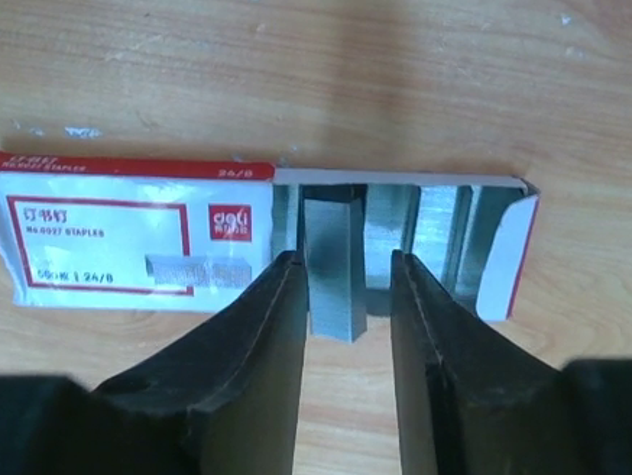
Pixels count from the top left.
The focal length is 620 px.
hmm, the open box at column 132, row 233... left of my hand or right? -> Left.
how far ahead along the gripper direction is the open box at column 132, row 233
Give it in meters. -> About 0.006 m.
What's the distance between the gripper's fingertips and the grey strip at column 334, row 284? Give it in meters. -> About 0.009 m.
